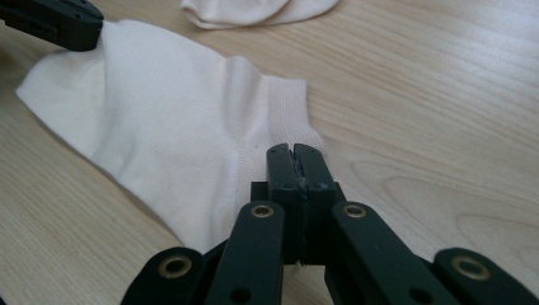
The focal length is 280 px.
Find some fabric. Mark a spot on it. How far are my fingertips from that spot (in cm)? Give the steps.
Where the fingertips would meet: pixel (290, 168), depth ≈ 11.2 cm
Fabric: pixel (167, 111), depth ≈ 11.6 cm
Forward = object depth - fingertip depth = 11.6 - 11.2 = 0.4 cm
Right of the fingertips ≈ -5.2 cm
Down from the fingertips ≈ -2.4 cm
Total distance = sqrt(forward^2 + right^2 + down^2) = sqrt(0.4^2 + (-5.2)^2 + (-2.4)^2) = 5.7 cm
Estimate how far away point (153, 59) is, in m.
0.137
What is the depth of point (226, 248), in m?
0.058
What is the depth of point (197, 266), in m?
0.056
